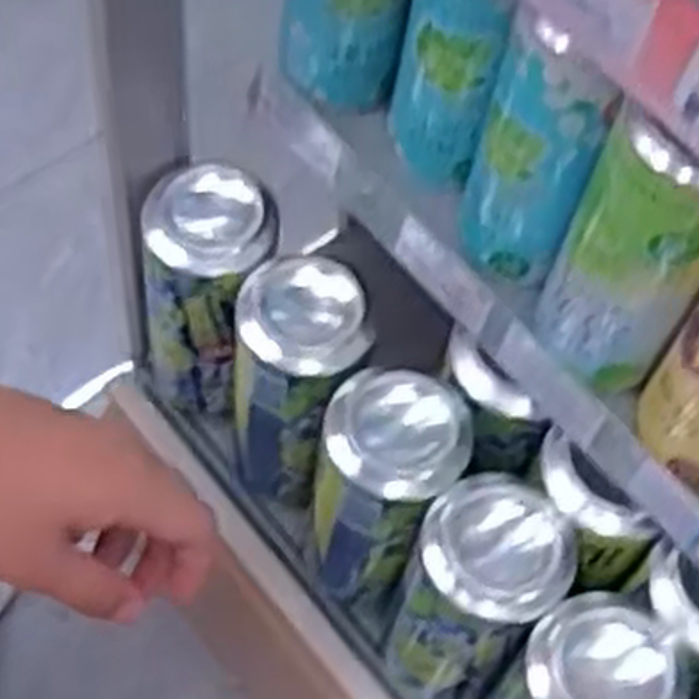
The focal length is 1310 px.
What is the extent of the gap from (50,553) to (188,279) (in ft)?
0.61

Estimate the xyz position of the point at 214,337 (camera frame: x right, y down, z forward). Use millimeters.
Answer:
(-70, -6, 672)

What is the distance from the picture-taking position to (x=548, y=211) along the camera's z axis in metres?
0.54

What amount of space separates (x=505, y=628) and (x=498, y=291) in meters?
0.14

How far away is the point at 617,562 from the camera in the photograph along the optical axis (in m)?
0.59

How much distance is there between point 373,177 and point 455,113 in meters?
0.07

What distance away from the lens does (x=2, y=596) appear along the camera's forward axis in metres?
0.97

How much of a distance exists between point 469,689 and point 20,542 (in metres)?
0.27

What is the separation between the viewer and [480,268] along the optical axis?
571 millimetres

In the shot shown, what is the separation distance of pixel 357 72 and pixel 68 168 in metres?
0.73

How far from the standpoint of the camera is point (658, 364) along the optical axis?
0.52 meters

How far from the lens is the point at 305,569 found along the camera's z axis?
0.72 metres

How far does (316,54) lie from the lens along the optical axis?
59.8 cm

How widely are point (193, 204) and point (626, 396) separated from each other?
0.746ft

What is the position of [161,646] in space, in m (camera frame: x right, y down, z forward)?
(-0.144, 0.228, 0.992)

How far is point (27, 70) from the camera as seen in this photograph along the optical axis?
4.464 feet

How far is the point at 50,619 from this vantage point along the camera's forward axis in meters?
0.99

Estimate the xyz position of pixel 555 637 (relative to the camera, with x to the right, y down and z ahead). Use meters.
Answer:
(0.086, 0.121, 0.550)
